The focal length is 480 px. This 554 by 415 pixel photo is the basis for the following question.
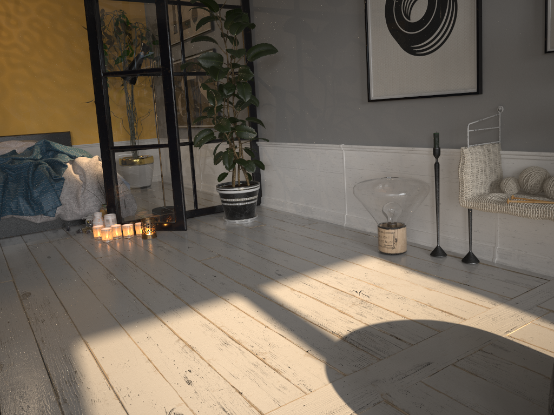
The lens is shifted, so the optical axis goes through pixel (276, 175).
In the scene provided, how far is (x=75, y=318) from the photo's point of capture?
2.15 m

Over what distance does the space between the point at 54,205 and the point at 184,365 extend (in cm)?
259

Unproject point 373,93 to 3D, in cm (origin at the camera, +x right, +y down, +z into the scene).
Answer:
(63, -53, 310)

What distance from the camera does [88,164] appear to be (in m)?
4.14

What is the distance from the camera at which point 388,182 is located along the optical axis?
8.76 ft

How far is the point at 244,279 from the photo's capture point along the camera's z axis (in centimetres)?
251

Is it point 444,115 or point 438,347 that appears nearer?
point 438,347

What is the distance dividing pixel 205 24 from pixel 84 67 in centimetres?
269

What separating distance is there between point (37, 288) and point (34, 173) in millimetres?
1618

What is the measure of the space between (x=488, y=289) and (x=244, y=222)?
80.3 inches

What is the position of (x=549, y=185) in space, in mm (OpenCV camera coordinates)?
(1189, 45, 2089)

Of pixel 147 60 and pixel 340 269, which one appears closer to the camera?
pixel 340 269

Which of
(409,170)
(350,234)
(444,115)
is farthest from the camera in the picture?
(350,234)

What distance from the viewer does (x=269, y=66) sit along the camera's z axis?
4.12m

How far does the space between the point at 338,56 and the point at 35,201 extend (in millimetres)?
2588

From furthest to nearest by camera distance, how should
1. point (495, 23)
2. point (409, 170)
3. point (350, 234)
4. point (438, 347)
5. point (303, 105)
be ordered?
point (303, 105), point (350, 234), point (409, 170), point (495, 23), point (438, 347)

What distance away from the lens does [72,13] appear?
590 cm

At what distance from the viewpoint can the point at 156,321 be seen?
6.73 feet

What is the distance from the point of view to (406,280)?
236 centimetres

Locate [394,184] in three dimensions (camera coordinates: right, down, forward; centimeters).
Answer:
(65, 5, 262)

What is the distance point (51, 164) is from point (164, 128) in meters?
1.34

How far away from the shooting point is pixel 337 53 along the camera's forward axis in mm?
3373

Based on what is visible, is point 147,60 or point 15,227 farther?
point 15,227
